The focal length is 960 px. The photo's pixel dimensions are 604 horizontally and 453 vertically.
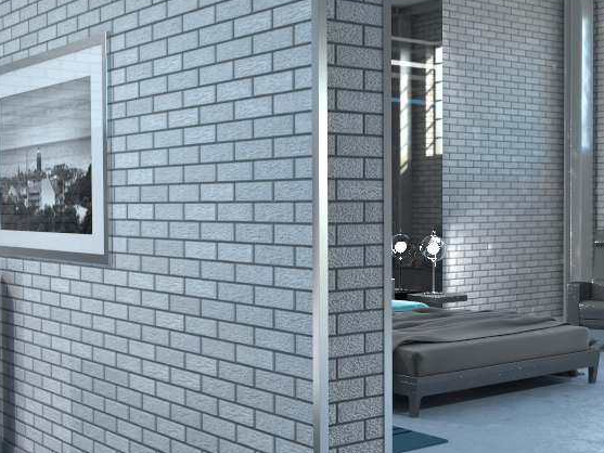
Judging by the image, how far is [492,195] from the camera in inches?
401

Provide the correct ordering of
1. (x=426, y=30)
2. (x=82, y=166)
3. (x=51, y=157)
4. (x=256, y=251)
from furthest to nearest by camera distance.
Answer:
(x=426, y=30) → (x=51, y=157) → (x=82, y=166) → (x=256, y=251)

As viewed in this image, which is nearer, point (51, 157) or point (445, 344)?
point (51, 157)

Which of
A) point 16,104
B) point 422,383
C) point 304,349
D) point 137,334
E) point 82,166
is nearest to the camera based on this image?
point 304,349

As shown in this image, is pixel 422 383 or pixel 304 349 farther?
pixel 422 383

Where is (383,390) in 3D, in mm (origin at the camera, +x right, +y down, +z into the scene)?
(272, 549, 3210)

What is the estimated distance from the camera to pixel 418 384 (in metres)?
6.07

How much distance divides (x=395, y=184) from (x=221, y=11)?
19.0ft

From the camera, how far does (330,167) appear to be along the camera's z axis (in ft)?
10.0

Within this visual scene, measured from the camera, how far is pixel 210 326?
3559mm

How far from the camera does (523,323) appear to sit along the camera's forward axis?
723cm

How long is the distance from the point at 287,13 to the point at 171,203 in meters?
0.99

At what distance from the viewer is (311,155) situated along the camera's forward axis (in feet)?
10.0

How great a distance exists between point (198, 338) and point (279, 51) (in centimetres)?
114

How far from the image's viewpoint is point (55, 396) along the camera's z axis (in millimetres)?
4712

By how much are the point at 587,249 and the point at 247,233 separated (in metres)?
8.06

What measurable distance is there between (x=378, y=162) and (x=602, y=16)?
8395mm

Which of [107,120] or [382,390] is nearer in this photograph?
[382,390]

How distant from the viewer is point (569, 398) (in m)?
6.68

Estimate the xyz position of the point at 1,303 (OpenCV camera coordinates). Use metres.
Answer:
(-1.65, 0.42, 5.28)

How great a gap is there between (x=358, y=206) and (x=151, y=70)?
123cm

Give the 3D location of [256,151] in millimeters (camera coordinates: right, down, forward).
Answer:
(-156, -258, 3302)

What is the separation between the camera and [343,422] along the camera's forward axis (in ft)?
10.2
